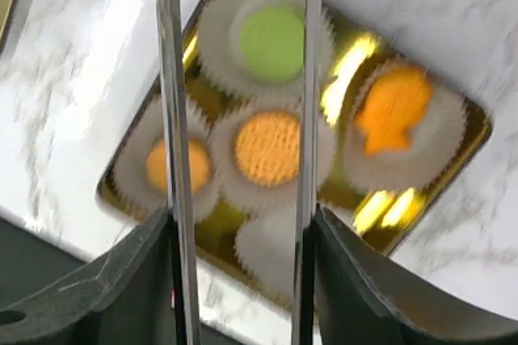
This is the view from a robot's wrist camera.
the gold tin at (386, 218) fingertip range = 188 millimeters
gripper tip distance to the green cookie = 180 millimeters
